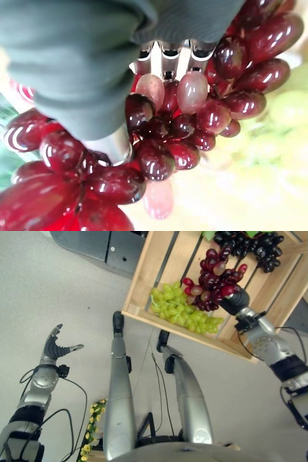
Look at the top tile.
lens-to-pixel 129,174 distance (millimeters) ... 81
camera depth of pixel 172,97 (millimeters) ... 110
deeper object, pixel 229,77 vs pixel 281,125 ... pixel 281,125
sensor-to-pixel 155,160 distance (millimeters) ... 85
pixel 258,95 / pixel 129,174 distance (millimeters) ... 97
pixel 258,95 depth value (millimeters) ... 101
